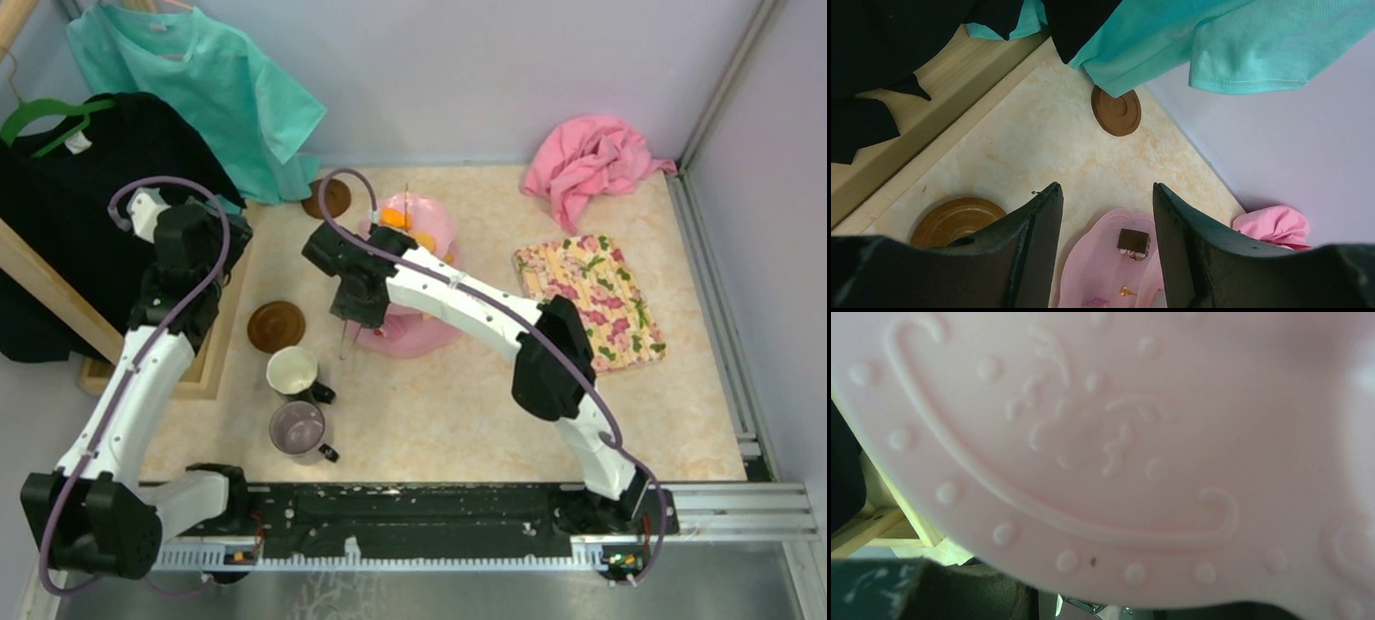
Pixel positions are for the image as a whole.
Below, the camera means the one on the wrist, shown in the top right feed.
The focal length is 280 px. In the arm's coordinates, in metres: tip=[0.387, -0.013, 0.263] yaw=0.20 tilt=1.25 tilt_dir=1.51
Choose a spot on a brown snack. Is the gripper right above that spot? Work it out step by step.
Brown snack: at (1134, 243)
Where the gripper would land: (983, 215)
Offset right in the image: about 0.229 m
Offset up in the image: about -0.032 m
Image right, in the arm's axes = (cos(yaw), sin(yaw)) = (cos(0.20), sin(0.20)) = (0.980, 0.199)
Image up, in the arm's axes = (-sin(yaw), cos(yaw)) = (-0.199, 0.980)
Move = offset right * image right + offset up * image up = 0.229 * (0.980, 0.199) + (-0.032) * (-0.199, 0.980) = (0.231, 0.014) m
Goal = tip + move = (0.387, -0.013) + (0.231, 0.014) = (0.618, 0.001) m
Distance to move = sqrt(0.231^2 + 0.014^2) = 0.231 m
Lined up (within 0.02 m)? 0.231 >= 0.02, so no
